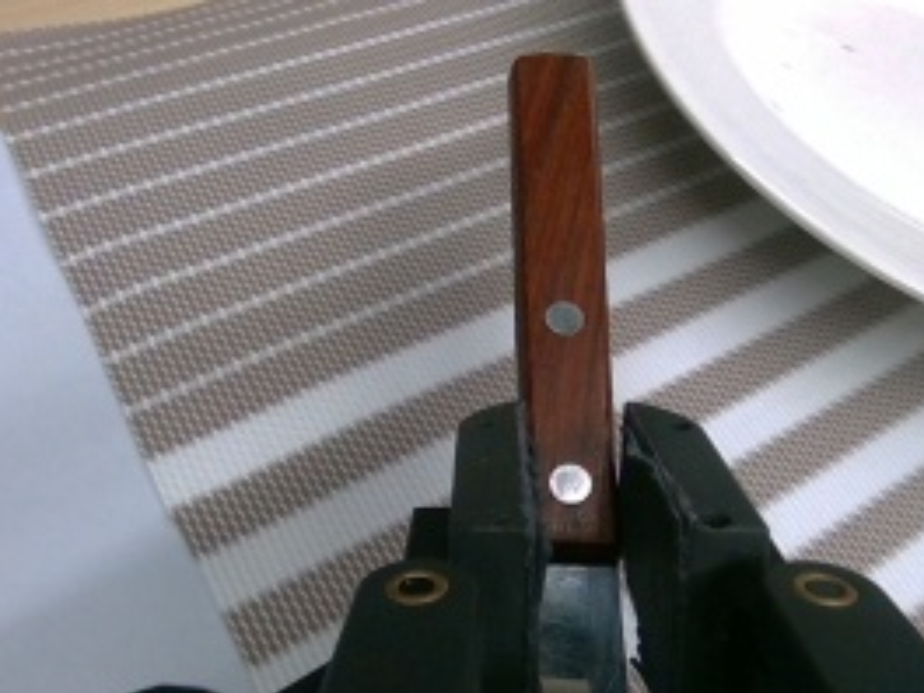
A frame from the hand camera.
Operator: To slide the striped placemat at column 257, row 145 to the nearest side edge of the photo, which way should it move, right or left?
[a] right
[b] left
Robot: [b] left
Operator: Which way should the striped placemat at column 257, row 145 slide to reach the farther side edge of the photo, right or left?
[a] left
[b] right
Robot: [b] right
